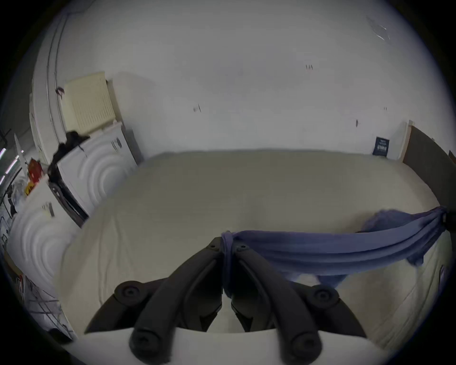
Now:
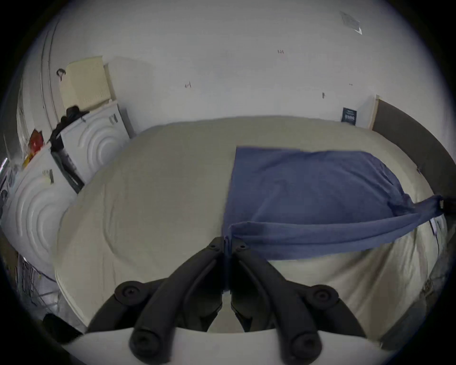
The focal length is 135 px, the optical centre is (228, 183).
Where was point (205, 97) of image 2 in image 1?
[217, 124]
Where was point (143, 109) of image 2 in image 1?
[149, 133]
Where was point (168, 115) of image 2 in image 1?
[176, 143]
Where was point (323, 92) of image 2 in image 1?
[356, 119]
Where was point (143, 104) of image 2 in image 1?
[149, 128]
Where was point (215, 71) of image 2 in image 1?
[229, 91]
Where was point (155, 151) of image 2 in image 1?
[152, 204]
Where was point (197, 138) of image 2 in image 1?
[202, 192]
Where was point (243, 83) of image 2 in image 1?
[264, 107]
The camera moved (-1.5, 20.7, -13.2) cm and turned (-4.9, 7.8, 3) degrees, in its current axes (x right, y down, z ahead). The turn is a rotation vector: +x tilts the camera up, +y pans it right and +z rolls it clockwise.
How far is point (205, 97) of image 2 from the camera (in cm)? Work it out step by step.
In image 1: (217, 124)
Lens distortion: too large to triangulate
Estimated depth ≈ 82.4 cm
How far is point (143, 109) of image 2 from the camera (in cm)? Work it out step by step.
In image 1: (149, 133)
Lens distortion: too large to triangulate
Estimated depth ≈ 87.8 cm
